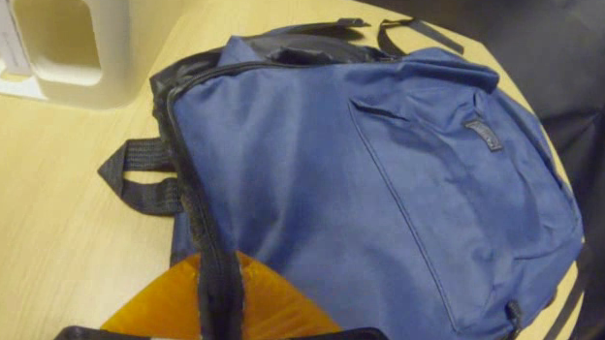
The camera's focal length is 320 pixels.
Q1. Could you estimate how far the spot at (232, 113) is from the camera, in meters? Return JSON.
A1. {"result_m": 0.235}

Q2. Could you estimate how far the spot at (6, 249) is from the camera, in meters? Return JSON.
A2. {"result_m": 0.181}

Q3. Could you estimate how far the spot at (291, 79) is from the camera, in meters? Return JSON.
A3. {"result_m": 0.263}

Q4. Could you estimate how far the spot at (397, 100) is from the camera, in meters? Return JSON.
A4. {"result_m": 0.314}

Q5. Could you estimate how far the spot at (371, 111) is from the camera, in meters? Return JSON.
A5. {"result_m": 0.294}

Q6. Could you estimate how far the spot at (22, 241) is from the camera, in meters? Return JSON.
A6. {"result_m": 0.191}

